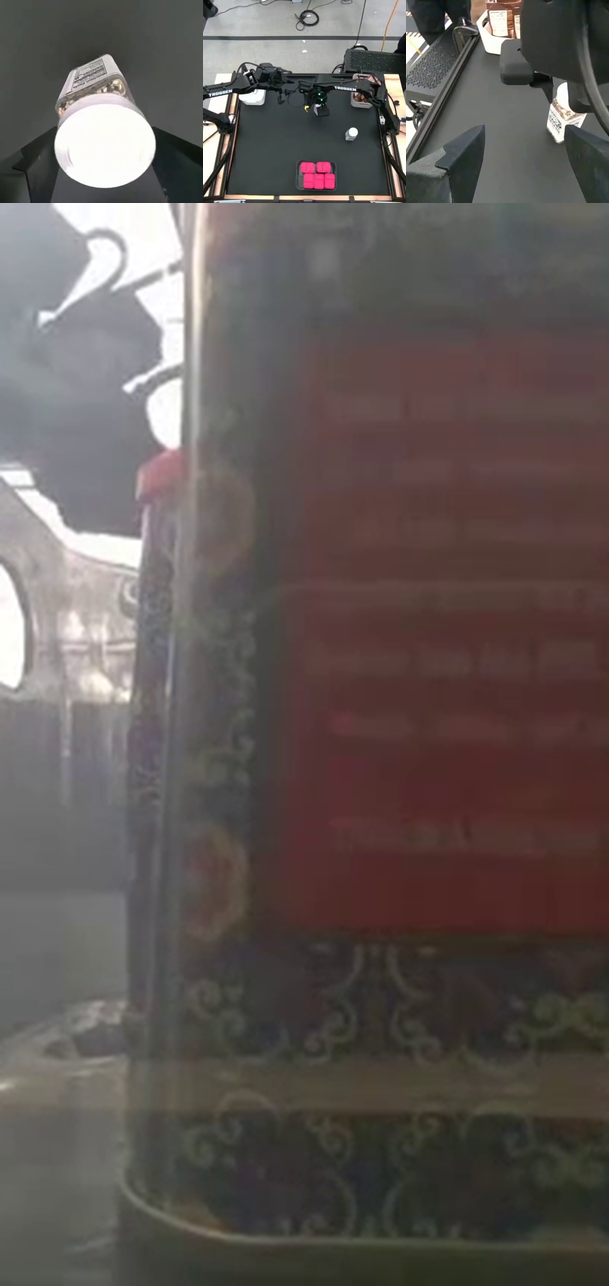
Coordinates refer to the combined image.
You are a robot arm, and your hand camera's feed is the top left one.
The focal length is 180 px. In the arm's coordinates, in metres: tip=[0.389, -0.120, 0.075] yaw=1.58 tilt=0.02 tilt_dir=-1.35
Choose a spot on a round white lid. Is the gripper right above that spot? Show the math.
Round white lid: at (105, 143)
Where the gripper would land: (103, 133)
Offset right in the picture ≈ -0.002 m
Offset up in the picture ≈ 0.012 m (measured parallel to the ground, though from here the point appears below the landing spot)
Picture right, in the arm's axes = (cos(yaw), sin(yaw)) = (cos(1.58), sin(1.58)) = (-0.009, 1.000)
Picture up, in the arm's axes = (-sin(yaw), cos(yaw)) = (-1.000, -0.009)
Move = offset right × picture right + offset up × picture up = -0.002 × (-0.009, 1.000) + 0.012 × (-1.000, -0.009) = (-0.012, -0.002) m
Target = tip + move = (0.389, -0.120) + (-0.012, -0.002) = (0.377, -0.122) m
Length of the move = √((-0.012)² + (-0.002)²) = 0.012 m
Lined up (within 0.02 m)? 0.012 < 0.02, so yes
